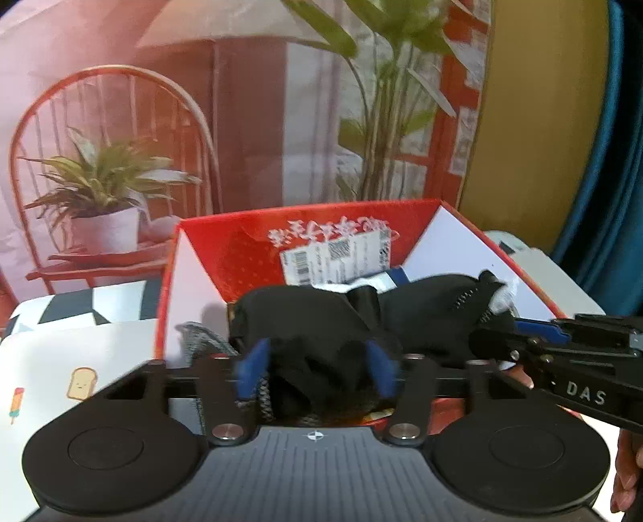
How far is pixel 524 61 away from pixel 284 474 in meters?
0.680

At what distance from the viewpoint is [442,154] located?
20.20 inches

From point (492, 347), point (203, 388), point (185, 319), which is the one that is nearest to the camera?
point (203, 388)

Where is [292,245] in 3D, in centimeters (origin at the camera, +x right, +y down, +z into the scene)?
(-2.3, -2.3, 31.0)

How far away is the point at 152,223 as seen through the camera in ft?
1.496

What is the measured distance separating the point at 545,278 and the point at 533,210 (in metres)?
0.206

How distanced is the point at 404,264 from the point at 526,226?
439mm

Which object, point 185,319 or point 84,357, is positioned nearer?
point 185,319

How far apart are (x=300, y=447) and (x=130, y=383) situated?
5.8 cm

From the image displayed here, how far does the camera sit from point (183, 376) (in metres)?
0.083

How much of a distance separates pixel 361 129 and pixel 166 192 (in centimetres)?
34.0

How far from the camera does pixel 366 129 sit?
0.459 metres

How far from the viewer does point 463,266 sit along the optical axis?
28.0 cm

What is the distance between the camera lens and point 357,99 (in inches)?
16.63

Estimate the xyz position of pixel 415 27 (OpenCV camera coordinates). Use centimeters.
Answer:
(16.6, -39.6, 34.9)

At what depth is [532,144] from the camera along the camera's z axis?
0.452 meters

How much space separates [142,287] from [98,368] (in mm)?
146

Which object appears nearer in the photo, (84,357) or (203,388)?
(203,388)

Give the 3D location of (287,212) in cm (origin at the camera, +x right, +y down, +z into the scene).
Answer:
(-2.6, -5.5, 28.9)

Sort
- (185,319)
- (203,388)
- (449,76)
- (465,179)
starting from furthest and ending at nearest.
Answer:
(465,179)
(449,76)
(185,319)
(203,388)

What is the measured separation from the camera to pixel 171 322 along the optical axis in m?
0.178

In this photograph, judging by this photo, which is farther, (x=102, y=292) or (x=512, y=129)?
(x=512, y=129)

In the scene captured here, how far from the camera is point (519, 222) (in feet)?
1.846
